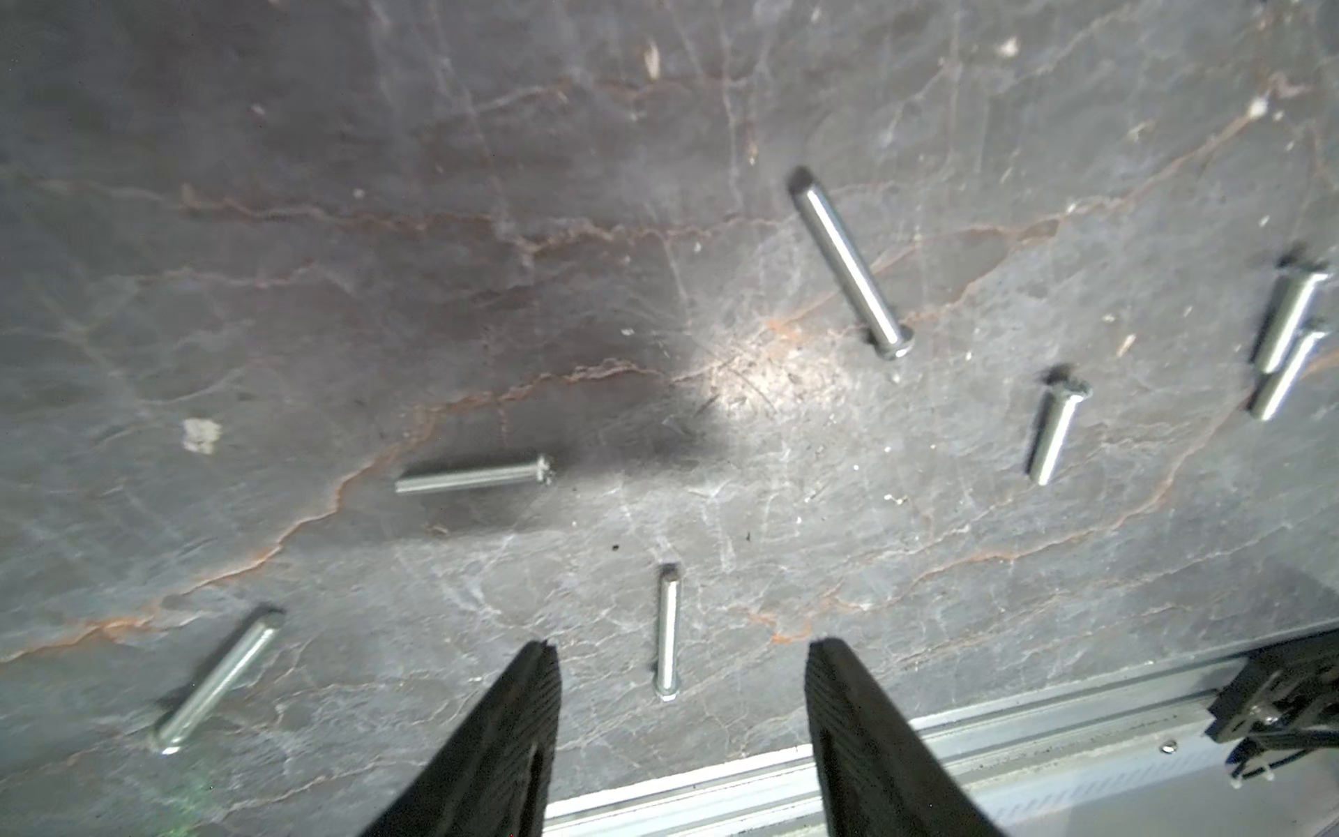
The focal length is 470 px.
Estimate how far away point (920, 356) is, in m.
0.115
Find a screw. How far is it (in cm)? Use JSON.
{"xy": [1067, 390], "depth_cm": 12.6}
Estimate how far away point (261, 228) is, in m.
0.076
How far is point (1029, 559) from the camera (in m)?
0.163
